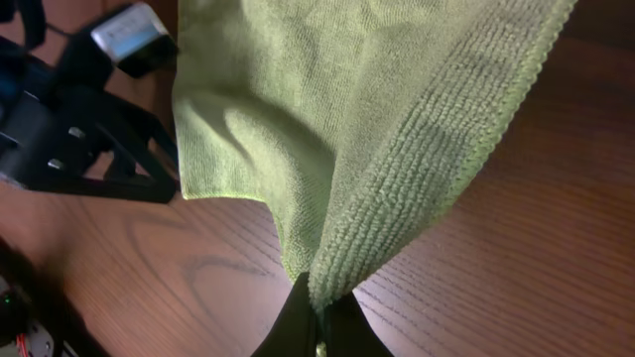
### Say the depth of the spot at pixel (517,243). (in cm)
16.6 cm

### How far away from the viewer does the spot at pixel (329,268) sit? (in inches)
3.3 in

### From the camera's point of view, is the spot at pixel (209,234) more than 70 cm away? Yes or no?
no

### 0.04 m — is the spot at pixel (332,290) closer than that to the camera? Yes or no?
no

